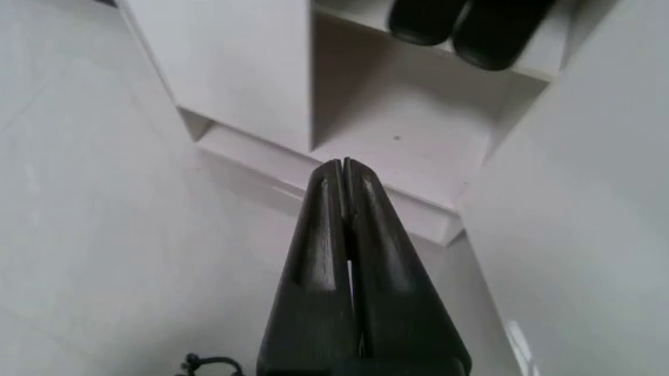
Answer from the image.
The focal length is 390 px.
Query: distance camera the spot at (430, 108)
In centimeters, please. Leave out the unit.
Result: 68.6
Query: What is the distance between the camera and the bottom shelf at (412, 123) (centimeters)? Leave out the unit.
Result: 67.8
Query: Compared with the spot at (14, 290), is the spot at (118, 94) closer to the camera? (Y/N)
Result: N
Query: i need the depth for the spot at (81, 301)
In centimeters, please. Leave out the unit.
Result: 68.7
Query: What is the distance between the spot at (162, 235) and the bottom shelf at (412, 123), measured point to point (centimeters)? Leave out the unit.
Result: 51.2
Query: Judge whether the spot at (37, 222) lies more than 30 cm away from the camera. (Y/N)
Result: Y
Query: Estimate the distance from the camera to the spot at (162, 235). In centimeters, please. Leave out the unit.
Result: 72.7
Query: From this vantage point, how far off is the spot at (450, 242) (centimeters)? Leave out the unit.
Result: 72.0
